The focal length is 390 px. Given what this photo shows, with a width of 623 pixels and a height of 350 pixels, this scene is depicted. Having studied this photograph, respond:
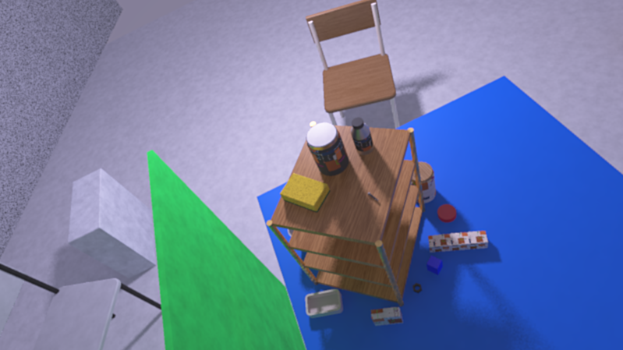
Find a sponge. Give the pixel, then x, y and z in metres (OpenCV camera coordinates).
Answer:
[305,192], at (-0.015, 0.046, 1.001)

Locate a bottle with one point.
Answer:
[362, 136]

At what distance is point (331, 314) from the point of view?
4.150 ft

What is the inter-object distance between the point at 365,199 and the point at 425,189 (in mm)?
431

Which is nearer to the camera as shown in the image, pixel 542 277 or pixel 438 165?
pixel 542 277

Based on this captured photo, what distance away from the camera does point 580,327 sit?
41.07 inches

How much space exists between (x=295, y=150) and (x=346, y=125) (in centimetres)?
41.8

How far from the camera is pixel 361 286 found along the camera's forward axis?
1.273 metres

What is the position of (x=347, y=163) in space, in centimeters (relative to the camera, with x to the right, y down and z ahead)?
(9.5, -3.1, 103.9)

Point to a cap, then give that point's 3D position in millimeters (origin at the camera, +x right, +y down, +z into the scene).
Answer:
(447, 213), at (459, 129, 1327)

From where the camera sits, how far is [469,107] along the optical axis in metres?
1.590

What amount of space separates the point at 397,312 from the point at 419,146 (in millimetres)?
683

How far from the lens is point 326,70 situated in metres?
2.627

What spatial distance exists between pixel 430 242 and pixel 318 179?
0.467 meters

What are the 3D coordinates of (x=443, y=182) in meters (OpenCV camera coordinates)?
(0.479, 0.026, 1.426)

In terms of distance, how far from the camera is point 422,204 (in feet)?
4.395

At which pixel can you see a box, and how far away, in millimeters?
(458, 241), 1239 millimeters

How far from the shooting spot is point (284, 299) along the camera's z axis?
2142mm

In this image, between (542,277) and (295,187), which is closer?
(295,187)

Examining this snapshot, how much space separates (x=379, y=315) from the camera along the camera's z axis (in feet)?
3.777
